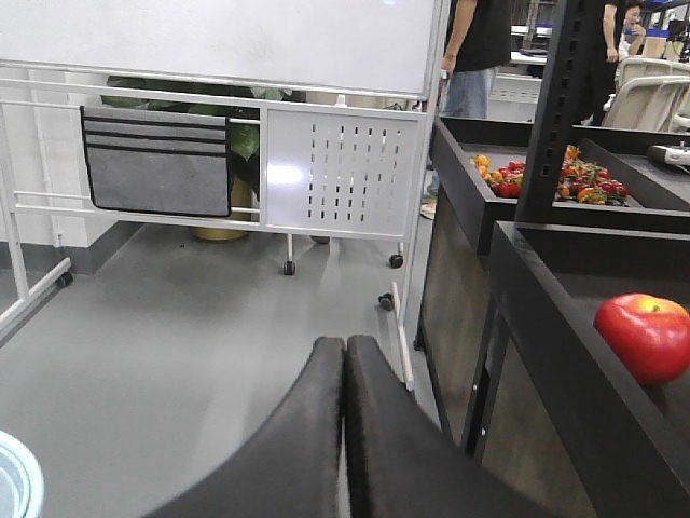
what depth is pixel (26, 52) at
~1.42 metres

How far away from the viewer does pixel (445, 411) sit?
~1.34 metres

Camera-to-pixel (135, 491) range?
~1.20 metres

What's the z-distance of pixel (622, 137) from the camera?
~1.52 metres

What distance is there between pixel (445, 411) and pixel (26, 52)?
~1.43 metres

